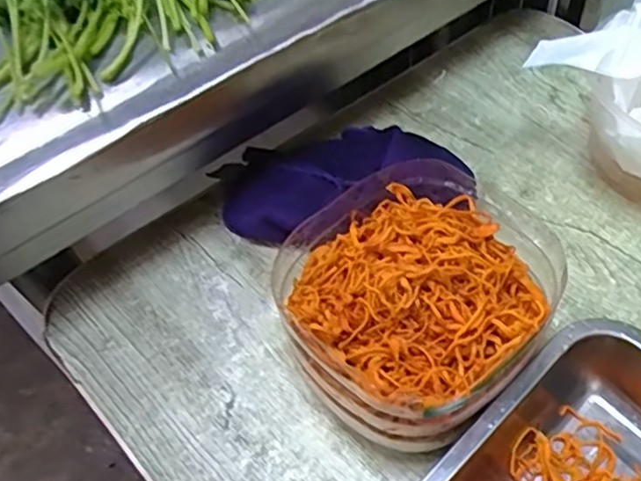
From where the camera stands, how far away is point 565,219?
0.47 metres

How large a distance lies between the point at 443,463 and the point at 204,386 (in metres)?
0.17

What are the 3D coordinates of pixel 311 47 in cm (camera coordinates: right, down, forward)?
(-0.3, -13.4, 45.4)

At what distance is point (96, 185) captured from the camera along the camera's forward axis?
1.402ft

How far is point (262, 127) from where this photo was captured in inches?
19.16

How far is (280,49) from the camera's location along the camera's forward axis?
0.45 metres

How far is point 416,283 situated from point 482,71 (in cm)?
32.7

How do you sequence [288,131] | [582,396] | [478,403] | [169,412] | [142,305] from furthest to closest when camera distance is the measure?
[288,131] > [142,305] > [169,412] > [582,396] > [478,403]

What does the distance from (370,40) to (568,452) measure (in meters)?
0.33

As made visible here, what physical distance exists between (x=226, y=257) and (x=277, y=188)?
0.06m

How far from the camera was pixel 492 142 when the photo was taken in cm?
53.2

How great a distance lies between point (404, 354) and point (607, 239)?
23.2 cm

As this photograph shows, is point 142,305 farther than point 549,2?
No

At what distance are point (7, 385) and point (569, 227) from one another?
35.84 inches

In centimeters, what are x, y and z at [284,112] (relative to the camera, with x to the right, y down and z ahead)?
(-2.3, -9.5, 49.1)

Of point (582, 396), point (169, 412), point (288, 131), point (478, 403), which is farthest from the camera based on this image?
point (288, 131)

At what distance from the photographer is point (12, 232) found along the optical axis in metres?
0.41

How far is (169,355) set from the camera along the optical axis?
0.45 meters

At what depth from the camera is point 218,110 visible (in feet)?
1.47

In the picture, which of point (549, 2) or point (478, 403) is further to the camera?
point (549, 2)

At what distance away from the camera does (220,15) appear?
454mm

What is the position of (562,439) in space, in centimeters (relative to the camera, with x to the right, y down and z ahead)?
(14.7, 12.1, 36.4)
